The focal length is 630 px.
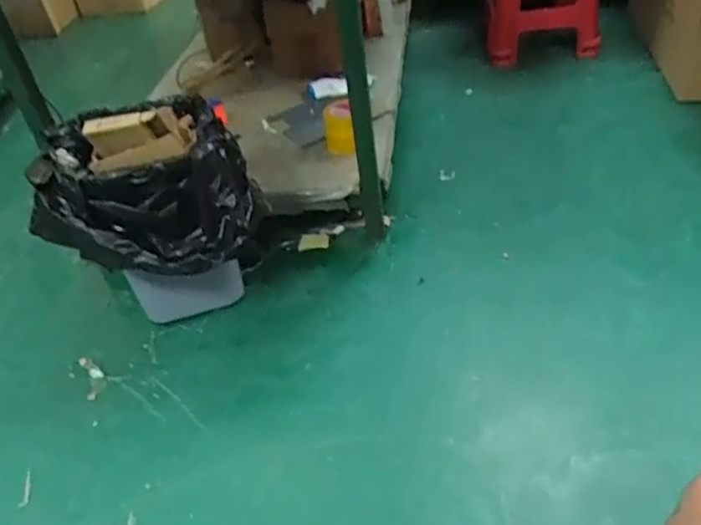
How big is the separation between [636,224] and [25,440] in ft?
4.26

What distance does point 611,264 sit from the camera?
1.31 meters

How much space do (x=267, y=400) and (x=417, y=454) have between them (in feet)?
0.96

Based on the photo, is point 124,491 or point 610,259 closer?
point 124,491

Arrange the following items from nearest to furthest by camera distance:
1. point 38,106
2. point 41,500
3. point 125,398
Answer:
point 41,500 < point 125,398 < point 38,106

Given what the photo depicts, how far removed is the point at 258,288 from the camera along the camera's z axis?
54.99 inches

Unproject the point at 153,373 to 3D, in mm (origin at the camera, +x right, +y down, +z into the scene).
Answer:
(-393, 221, 1252)

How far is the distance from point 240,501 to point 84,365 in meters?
0.46

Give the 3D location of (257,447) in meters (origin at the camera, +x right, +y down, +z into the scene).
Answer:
(-0.161, 0.319, 1.081)

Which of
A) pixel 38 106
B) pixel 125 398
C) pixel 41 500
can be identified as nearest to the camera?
pixel 41 500

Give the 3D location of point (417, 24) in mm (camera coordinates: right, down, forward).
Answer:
(239, -856, 2258)

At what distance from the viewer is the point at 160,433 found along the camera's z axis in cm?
113.2

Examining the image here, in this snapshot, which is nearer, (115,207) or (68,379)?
(115,207)

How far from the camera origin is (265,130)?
5.487 ft

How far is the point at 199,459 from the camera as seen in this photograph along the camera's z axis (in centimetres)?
107.6

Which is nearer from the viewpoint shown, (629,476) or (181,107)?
(629,476)

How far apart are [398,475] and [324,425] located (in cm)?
15.9

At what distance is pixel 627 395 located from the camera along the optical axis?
1.16 metres

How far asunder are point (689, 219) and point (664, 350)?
1.049 ft

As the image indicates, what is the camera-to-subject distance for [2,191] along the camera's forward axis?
182.6 centimetres

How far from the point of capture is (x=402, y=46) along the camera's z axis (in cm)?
217.0

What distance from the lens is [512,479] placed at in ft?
3.20

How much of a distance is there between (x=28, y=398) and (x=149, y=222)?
1.448 ft
